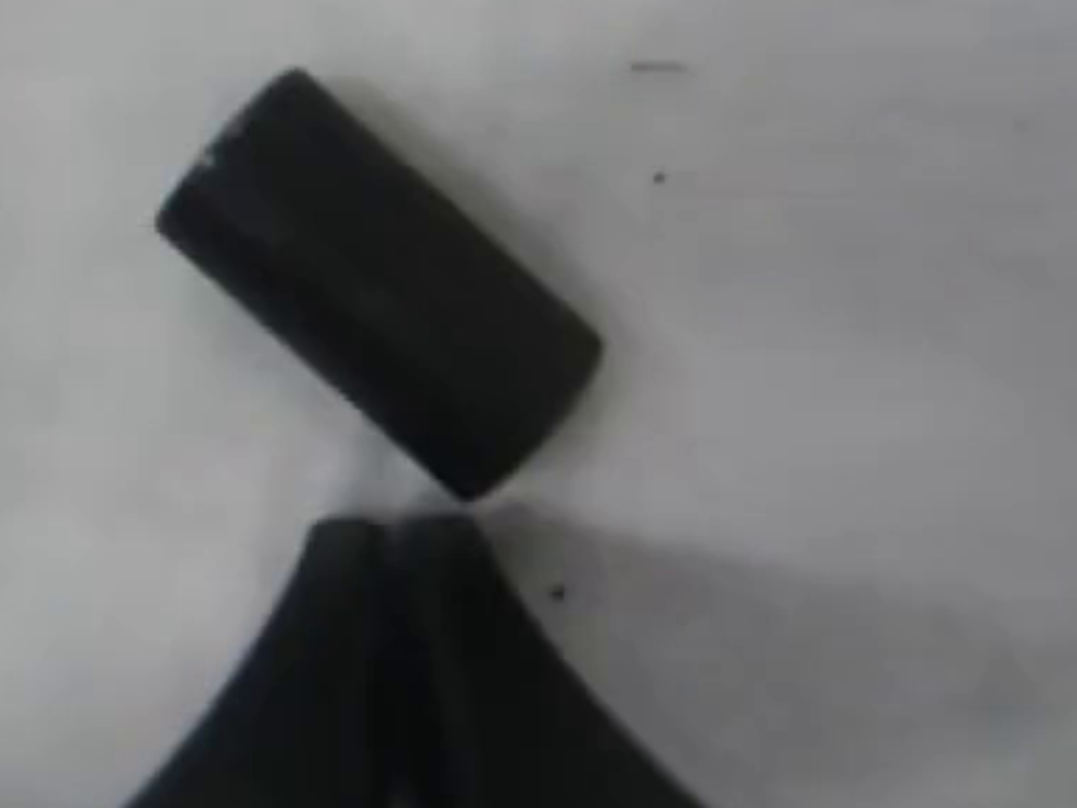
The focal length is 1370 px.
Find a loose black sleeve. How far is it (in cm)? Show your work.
Pixel: (388, 287)
Opposite edges: (217, 138), (551, 434)
Span in pixels = sqrt((551 - 217)**2 + (434 - 138)**2) = 446 px
Physical span ~ 3.6 cm
Depth = focal length * physical span / span in pixels = 1370 * 3.6 / 446 = 11.1 cm
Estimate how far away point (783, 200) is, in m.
0.12
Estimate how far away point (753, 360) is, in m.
0.13
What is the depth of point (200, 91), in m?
0.12
